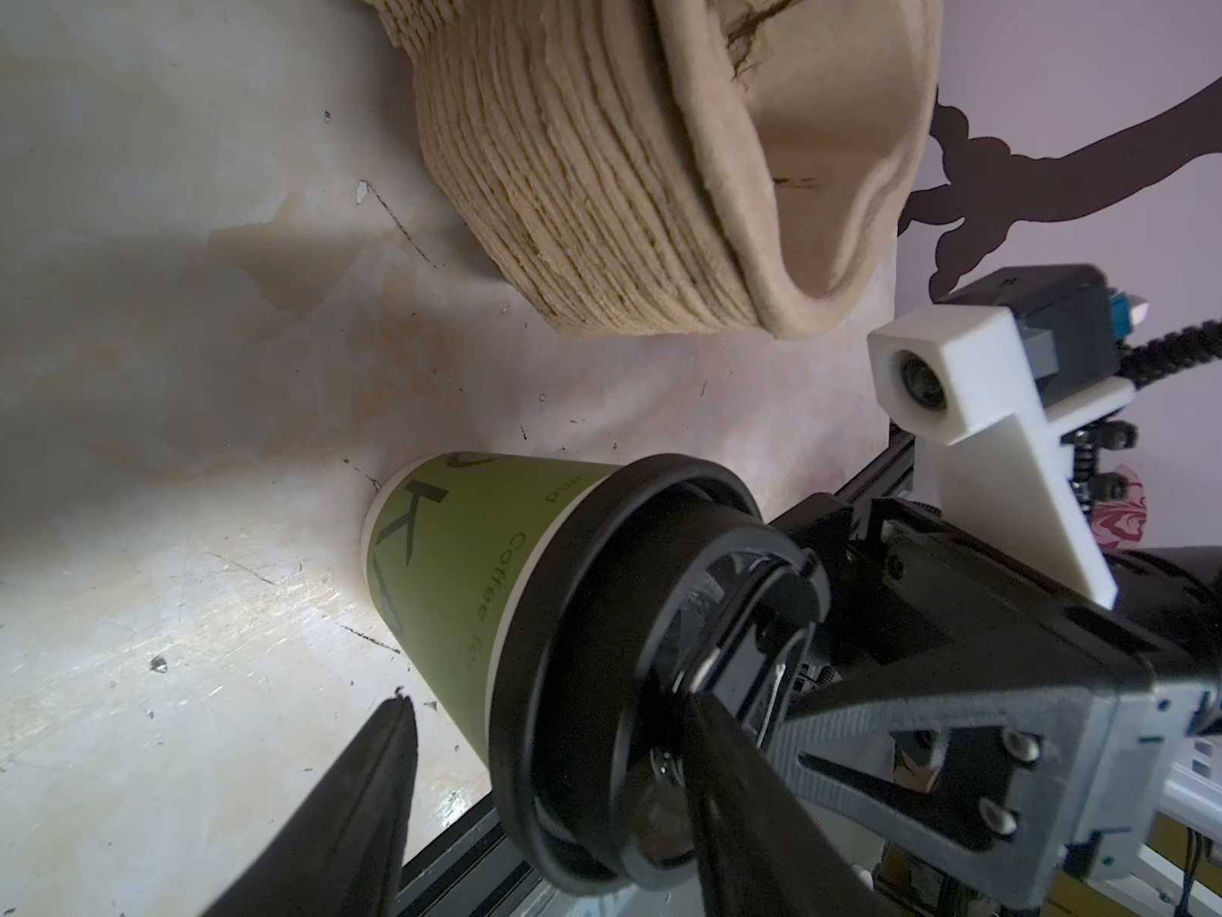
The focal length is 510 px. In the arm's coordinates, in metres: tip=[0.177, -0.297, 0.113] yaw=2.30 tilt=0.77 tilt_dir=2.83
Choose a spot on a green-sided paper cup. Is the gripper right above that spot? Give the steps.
Green-sided paper cup: at (467, 517)
Going straight down, the gripper lands at: (539, 733)
Gap right in the picture: about 0.010 m (measured parallel to the ground, though from here the point appears left of the landing spot)
Gap up in the picture: about 0.029 m
Picture right, in the arm's axes = (cos(yaw), sin(yaw)) = (cos(2.30), sin(2.30)) = (-0.666, 0.746)
Picture up, in the arm's axes = (-sin(yaw), cos(yaw)) = (-0.746, -0.666)
Move = gap right * picture right + gap up * picture up = 0.010 * (-0.666, 0.746) + 0.029 * (-0.746, -0.666) = (-0.028, -0.012) m
New position = tip + move = (0.177, -0.297) + (-0.028, -0.012) = (0.149, -0.309) m
Length of the move = sqrt((-0.028)^2 + (-0.012)^2) = 0.030 m
Lined up (within 0.02 m)? 0.030 >= 0.02, so no
